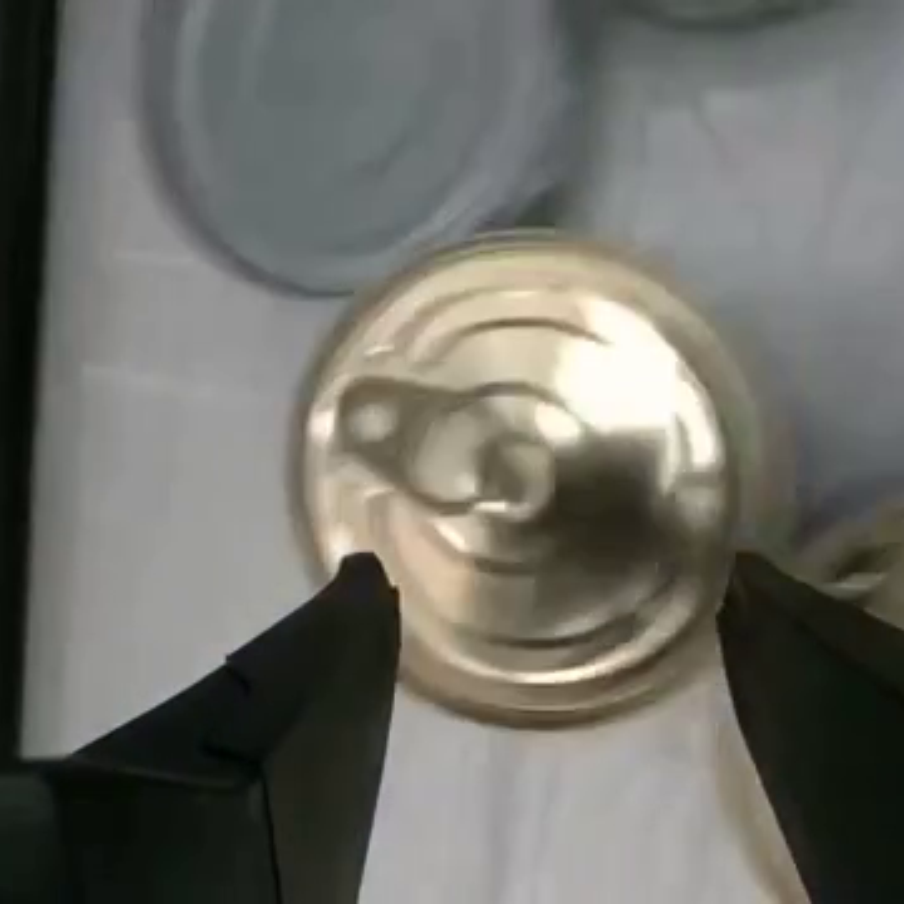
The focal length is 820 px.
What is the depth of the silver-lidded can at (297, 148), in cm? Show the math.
Real size ≈ 8.1 cm
Opposite edges: (151, 148), (561, 148)
Apparent size = 561 - 151 = 410 px
Distance from the camera = focal length * real size / apparent size = 820 * 8.1 / 410 = 16.2 cm
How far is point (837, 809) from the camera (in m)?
0.076
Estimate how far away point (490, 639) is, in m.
0.134
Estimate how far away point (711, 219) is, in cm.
16.0
